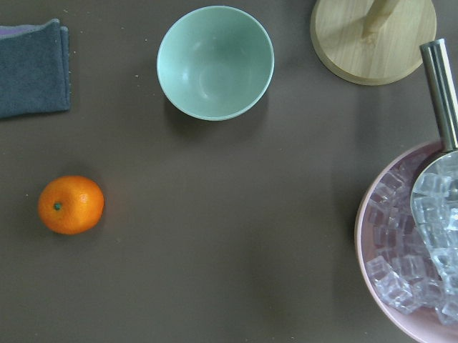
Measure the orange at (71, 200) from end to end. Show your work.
Actual size ≈ 6.9 cm
Endpoints: (71, 176), (71, 234)
Size in pixels = 234 - 176 = 58 px
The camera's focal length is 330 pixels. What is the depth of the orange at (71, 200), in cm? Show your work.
Distance = focal length × actual size / size in pixels = 330 × 6.9 / 58 = 39.3 cm
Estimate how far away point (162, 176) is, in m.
0.429
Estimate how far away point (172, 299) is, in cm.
41.4
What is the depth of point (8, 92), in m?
0.448
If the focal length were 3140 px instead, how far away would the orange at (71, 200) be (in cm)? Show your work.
Distance = focal length × actual size / size in pixels = 3140 × 6.9 / 58 = 373.6 cm
